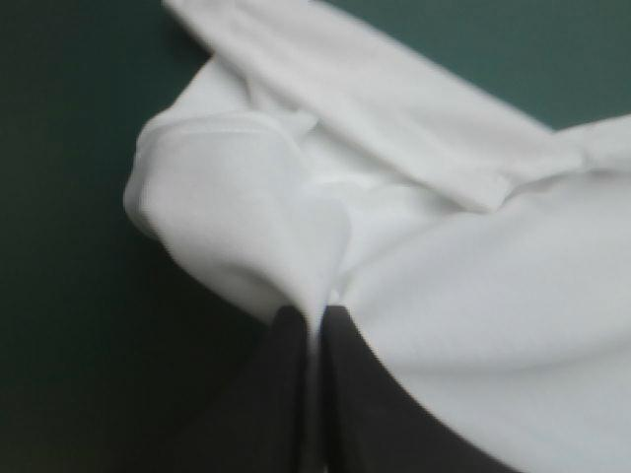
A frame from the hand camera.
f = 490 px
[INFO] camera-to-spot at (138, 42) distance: 243 millimeters
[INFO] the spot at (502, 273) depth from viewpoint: 217 millimeters
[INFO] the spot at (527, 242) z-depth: 224 millimeters
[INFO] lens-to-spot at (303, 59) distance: 236 millimeters
